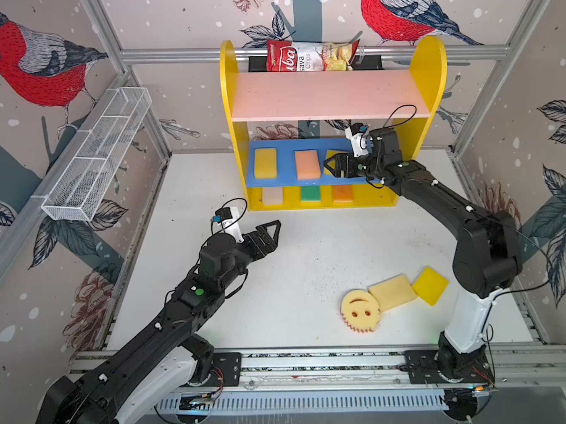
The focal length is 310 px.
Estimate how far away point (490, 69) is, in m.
1.000
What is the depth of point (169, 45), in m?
0.924
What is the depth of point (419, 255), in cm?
95.9
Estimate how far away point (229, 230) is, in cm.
71.5
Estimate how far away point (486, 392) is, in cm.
70.6
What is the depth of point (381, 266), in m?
0.917
